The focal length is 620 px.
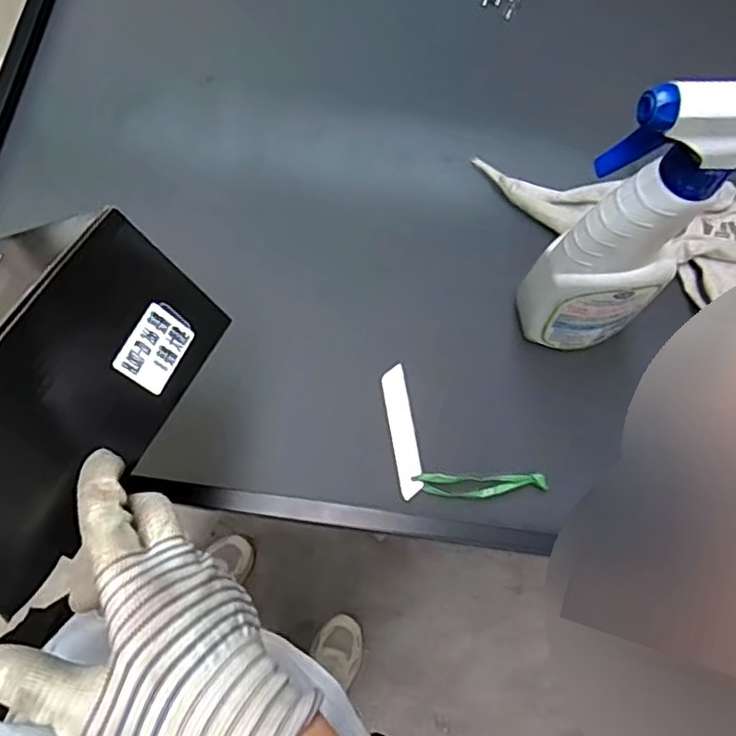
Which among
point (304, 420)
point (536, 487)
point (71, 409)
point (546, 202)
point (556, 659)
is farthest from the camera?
point (556, 659)

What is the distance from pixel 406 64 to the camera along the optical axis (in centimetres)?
58.7

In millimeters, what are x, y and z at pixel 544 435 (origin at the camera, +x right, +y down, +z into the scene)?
(150, 57, 530)

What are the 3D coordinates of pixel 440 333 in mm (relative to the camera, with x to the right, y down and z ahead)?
(68, -32, 581)

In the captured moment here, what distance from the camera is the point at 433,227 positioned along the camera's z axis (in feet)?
1.91

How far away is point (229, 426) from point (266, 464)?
0.163 feet

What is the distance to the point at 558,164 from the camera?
1.817 ft

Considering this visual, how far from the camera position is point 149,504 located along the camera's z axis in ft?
1.00

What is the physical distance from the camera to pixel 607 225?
14.38 inches

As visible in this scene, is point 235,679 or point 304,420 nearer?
point 235,679

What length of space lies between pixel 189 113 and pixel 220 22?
0.09m

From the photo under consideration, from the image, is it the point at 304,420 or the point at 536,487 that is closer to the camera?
the point at 536,487

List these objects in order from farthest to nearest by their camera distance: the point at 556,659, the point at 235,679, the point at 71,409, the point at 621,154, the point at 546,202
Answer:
the point at 556,659 → the point at 71,409 → the point at 546,202 → the point at 621,154 → the point at 235,679

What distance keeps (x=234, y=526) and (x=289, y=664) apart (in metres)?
0.90

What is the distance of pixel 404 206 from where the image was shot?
58.8 centimetres

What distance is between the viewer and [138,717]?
0.24 metres

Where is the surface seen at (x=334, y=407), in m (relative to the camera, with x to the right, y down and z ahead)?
(-0.032, 0.038, 0.594)

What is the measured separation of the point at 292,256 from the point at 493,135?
0.22 m

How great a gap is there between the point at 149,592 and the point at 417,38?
551 millimetres

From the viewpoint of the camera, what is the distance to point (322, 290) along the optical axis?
0.61 metres

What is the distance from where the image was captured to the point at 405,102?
0.58m

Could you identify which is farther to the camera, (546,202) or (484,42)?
(484,42)

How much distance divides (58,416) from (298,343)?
28.7 centimetres
